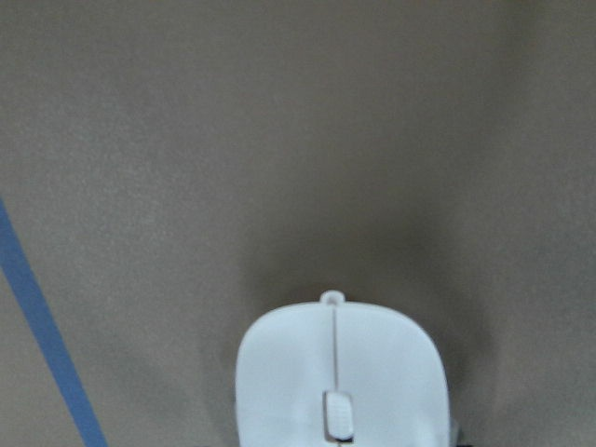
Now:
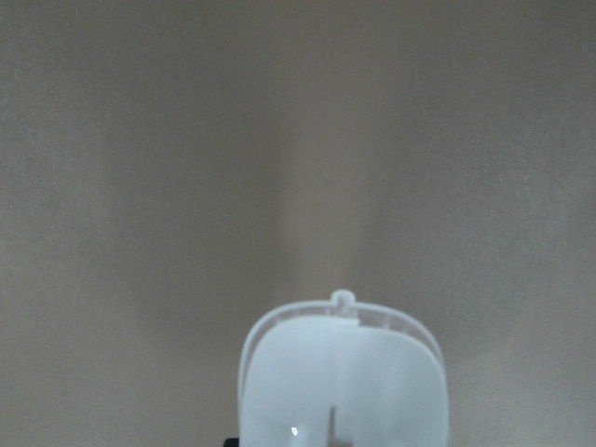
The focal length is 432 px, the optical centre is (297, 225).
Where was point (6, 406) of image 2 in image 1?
out of view
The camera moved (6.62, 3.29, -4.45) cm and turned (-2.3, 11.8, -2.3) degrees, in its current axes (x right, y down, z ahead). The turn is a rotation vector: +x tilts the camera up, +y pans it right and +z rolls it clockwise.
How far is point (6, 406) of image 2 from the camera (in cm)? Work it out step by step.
Match in image 1: out of view, so can't triangulate
Depth by eye ≈ 22.3 cm
